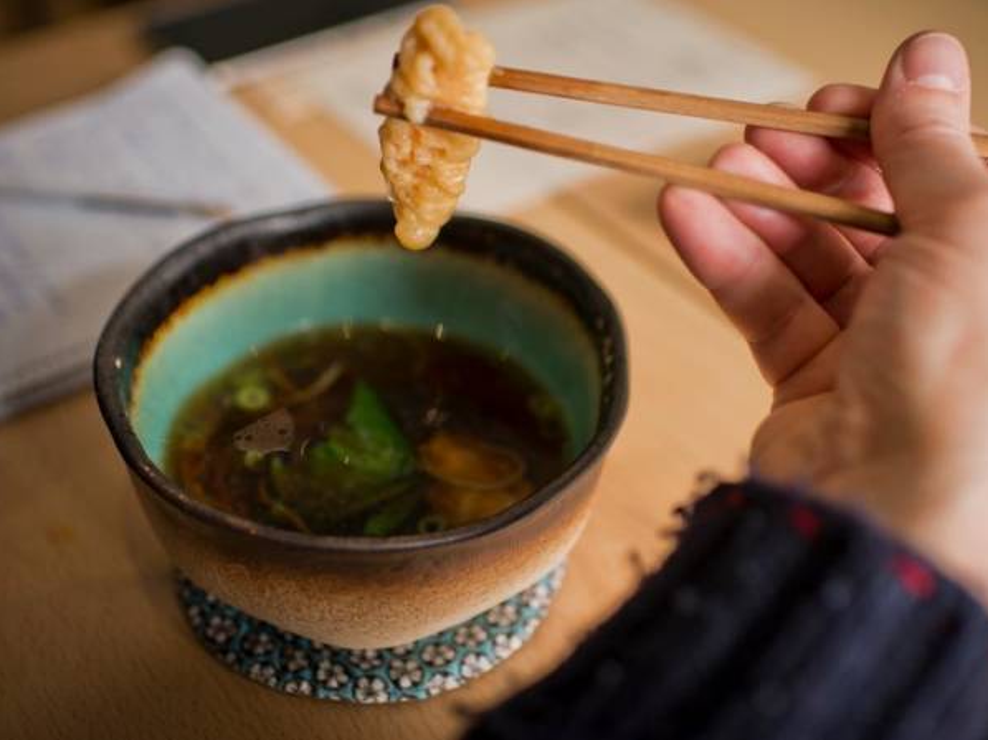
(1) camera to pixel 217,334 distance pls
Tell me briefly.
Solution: Pixel 217,334 sits about 437 mm away.
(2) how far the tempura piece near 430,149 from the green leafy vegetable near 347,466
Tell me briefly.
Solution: Approximately 86 mm.
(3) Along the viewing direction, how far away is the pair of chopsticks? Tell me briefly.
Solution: Somewhere near 372 mm.
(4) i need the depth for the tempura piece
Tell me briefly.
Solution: About 404 mm.
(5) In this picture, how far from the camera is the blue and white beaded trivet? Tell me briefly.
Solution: Its depth is about 400 mm.
